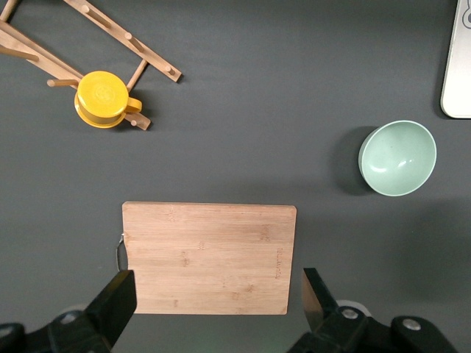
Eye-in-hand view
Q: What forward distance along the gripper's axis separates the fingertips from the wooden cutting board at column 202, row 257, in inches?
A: Approximately 15.5 in.
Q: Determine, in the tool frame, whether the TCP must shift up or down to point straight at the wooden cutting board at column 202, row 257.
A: Down.
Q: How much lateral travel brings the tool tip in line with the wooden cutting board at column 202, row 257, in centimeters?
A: 6.1 cm to the left.
